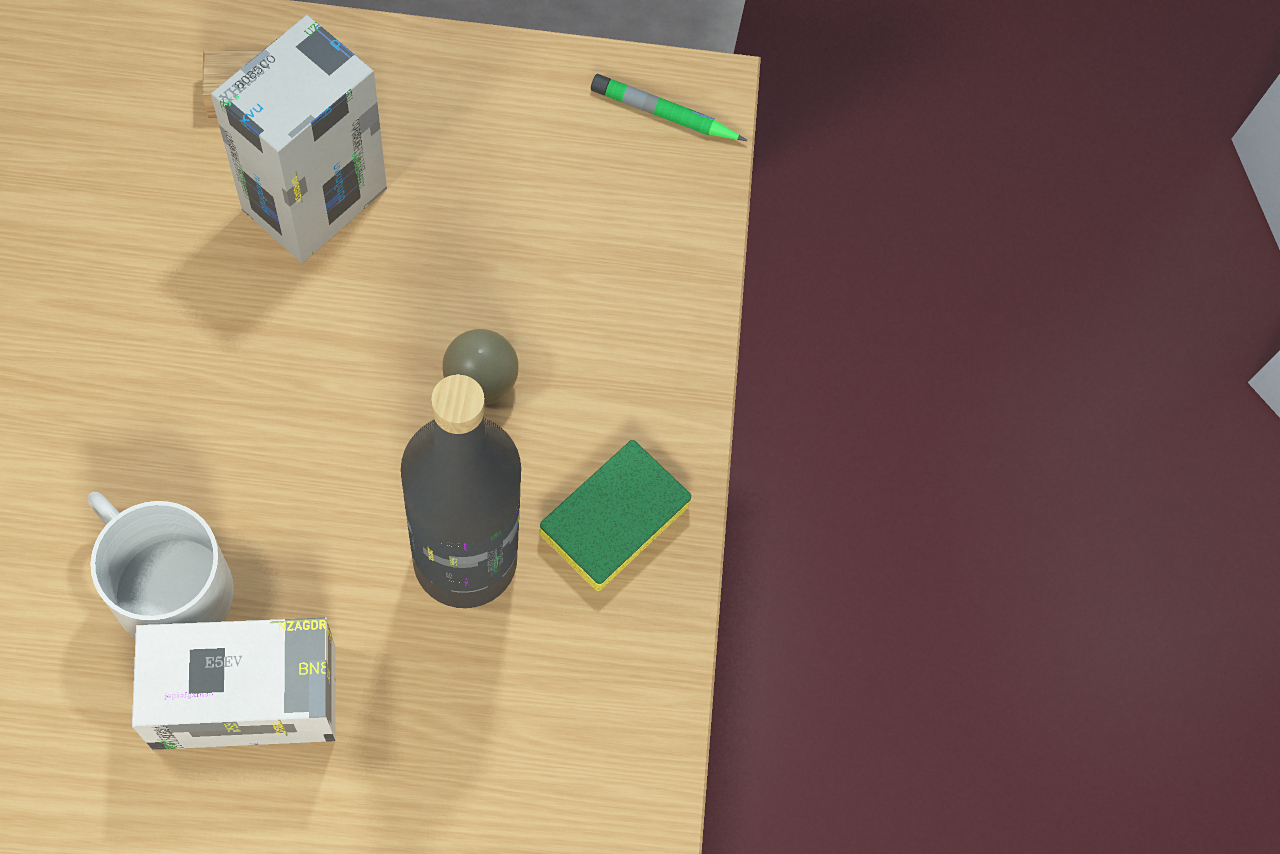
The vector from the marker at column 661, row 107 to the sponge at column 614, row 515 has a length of 0.4 metres.
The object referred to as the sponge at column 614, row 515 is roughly 0.1 metres long.
